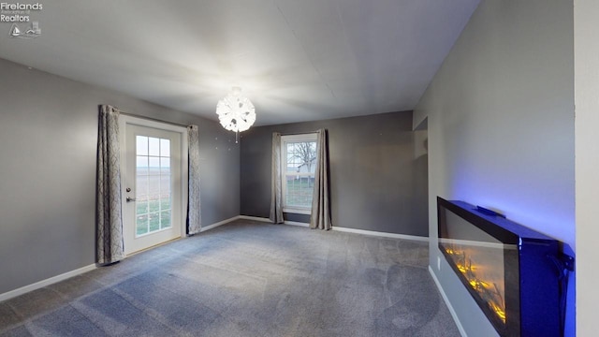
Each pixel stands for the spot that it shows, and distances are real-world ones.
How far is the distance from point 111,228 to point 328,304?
2914mm

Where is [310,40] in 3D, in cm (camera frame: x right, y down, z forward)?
(9, -106, 167)

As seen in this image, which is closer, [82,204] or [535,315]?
[535,315]

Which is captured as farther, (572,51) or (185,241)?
(185,241)

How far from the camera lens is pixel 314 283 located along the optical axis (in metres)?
2.30

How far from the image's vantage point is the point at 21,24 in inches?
58.8

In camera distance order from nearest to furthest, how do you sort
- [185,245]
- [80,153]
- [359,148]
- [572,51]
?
[572,51] < [80,153] < [185,245] < [359,148]

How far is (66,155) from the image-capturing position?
2355 millimetres

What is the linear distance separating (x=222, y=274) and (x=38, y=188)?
2.19 meters

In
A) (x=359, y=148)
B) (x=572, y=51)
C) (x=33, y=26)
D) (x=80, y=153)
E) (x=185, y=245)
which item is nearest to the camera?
(x=572, y=51)

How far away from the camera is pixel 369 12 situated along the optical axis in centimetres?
136

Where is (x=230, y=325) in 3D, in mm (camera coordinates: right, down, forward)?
(-580, 1322, 1688)

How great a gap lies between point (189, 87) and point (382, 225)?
3.93 m

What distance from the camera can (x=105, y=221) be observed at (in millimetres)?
2641

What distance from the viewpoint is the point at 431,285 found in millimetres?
2201

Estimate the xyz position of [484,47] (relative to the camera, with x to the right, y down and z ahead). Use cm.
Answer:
(111, -73, 120)

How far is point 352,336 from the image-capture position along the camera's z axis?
1567 millimetres

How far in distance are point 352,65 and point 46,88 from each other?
3.34 m

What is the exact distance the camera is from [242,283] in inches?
90.2

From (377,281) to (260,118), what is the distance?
3.48 metres

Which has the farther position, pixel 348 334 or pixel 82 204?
pixel 82 204

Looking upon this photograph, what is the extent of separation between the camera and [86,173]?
8.25 feet

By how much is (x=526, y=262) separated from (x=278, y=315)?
1.76 m
